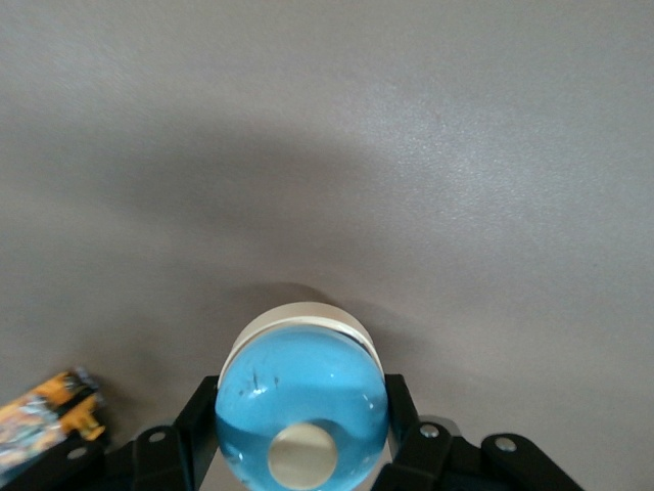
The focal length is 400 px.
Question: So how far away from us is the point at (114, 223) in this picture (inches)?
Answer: About 6.7 inches.

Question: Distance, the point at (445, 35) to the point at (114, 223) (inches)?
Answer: About 6.1 inches.

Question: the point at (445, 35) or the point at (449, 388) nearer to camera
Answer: The point at (445, 35).

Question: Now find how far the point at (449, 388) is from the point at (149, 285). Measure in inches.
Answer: About 5.6 inches.

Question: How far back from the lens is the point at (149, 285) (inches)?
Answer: About 6.9 inches.

